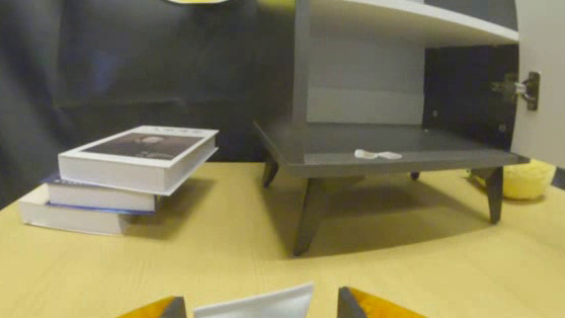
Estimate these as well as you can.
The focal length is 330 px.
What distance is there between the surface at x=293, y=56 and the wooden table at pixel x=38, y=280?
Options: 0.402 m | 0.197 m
0.402 m
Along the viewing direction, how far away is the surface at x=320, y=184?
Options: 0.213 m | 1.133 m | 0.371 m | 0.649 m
0.371 m
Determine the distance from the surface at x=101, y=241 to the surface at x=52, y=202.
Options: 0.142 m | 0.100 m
0.100 m
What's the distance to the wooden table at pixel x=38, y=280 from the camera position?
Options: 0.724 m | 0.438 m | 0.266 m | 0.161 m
0.266 m
